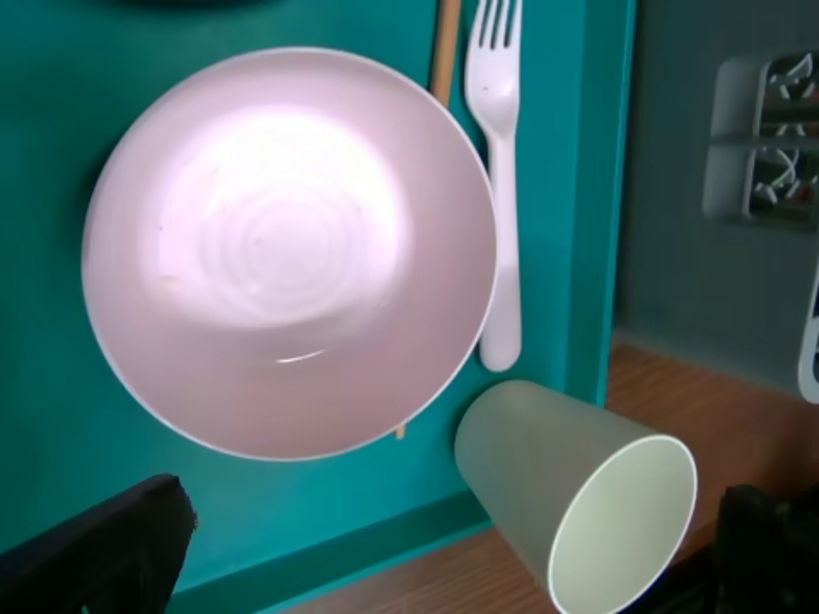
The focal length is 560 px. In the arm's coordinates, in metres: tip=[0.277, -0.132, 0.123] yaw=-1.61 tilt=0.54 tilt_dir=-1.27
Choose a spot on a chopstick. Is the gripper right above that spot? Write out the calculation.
Chopstick: pixel (442, 69)
Going straight down, the gripper lands at: (280, 315)
Error right in the picture: about 0.065 m
Error up in the picture: about 0.088 m
Picture right, in the arm's axes = (cos(yaw), sin(yaw)) = (cos(-1.61), sin(-1.61)) = (-0.039, -0.999)
Picture up, in the arm's axes = (-sin(yaw), cos(yaw)) = (0.999, -0.039)
Move = error right * picture right + error up * picture up = 0.065 * (-0.039, -0.999) + 0.088 * (0.999, -0.039) = (0.085, -0.068) m
Target = tip + move = (0.277, -0.132) + (0.085, -0.068) = (0.362, -0.200) m
Distance to move = sqrt(0.085^2 + (-0.068)^2) = 0.109 m
Lined up (within 0.02 m)? 0.109 >= 0.02, so no
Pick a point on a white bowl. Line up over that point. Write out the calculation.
White bowl: pixel (290, 249)
Going straight down, the gripper lands at: (280, 315)
Error right in the picture: about 0.005 m
Error up in the picture: about 0.024 m
Picture right, in the arm's axes = (cos(yaw), sin(yaw)) = (cos(-1.61), sin(-1.61)) = (-0.039, -0.999)
Picture up, in the arm's axes = (-sin(yaw), cos(yaw)) = (0.999, -0.039)
Move = error right * picture right + error up * picture up = 0.005 * (-0.039, -0.999) + 0.024 * (0.999, -0.039) = (0.024, -0.006) m
Target = tip + move = (0.277, -0.132) + (0.024, -0.006) = (0.301, -0.138) m
Distance to move = sqrt(0.024^2 + (-0.006)^2) = 0.025 m
Lined up before moving (within 0.02 m)? 0.025 >= 0.02, so no
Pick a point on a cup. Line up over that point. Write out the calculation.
Cup: pixel (582, 480)
Going straight down, the gripper lands at: (280, 315)
Error right in the picture: about 0.079 m
Error up in the picture: about -0.048 m
Picture right, in the arm's axes = (cos(yaw), sin(yaw)) = (cos(-1.61), sin(-1.61)) = (-0.039, -0.999)
Picture up, in the arm's axes = (-sin(yaw), cos(yaw)) = (0.999, -0.039)
Move = error right * picture right + error up * picture up = 0.079 * (-0.039, -0.999) + (-0.048) * (0.999, -0.039) = (-0.051, -0.077) m
Target = tip + move = (0.277, -0.132) + (-0.051, -0.077) = (0.226, -0.209) m
Distance to move = sqrt((-0.051)^2 + (-0.077)^2) = 0.092 m
Lined up before moving (within 0.02 m)? 0.092 >= 0.02, so no
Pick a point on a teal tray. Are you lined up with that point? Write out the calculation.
Teal tray: pixel (36, 74)
Going straight down, the gripper lands at: (280, 315)
Error right in the picture: about -0.060 m
Error up in the picture: about 0.079 m
Picture right, in the arm's axes = (cos(yaw), sin(yaw)) = (cos(-1.61), sin(-1.61)) = (-0.039, -0.999)
Picture up, in the arm's axes = (-sin(yaw), cos(yaw)) = (0.999, -0.039)
Move = error right * picture right + error up * picture up = -0.060 * (-0.039, -0.999) + 0.079 * (0.999, -0.039) = (0.081, 0.057) m
Target = tip + move = (0.277, -0.132) + (0.081, 0.057) = (0.358, -0.075) m
Distance to move = sqrt(0.081^2 + 0.057^2) = 0.099 m
Lined up (within 0.02 m)? 0.099 >= 0.02, so no
